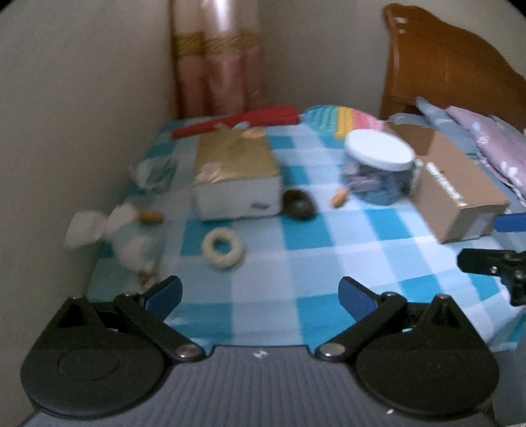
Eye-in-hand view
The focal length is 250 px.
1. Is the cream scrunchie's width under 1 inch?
no
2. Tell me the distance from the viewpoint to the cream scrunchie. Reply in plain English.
Roughly 9 inches from the viewpoint.
